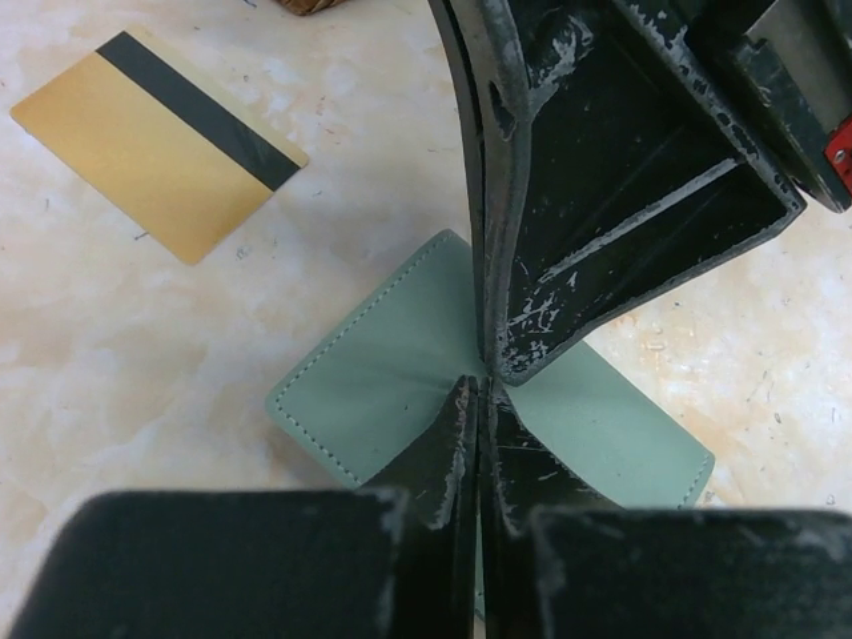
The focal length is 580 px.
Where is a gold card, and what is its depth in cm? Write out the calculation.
Location: (143, 125)
Edges: (108, 197), (207, 79)
Apparent span = √((207 − 108)² + (197 − 79)²) = 154 px
Actual span ≈ 5.4 cm
Depth = focal length × actual span ÷ apparent span = 580 × 5.4 ÷ 154 = 20.3 cm
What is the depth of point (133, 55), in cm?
20.2
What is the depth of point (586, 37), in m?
0.084
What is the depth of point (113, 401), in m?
0.165
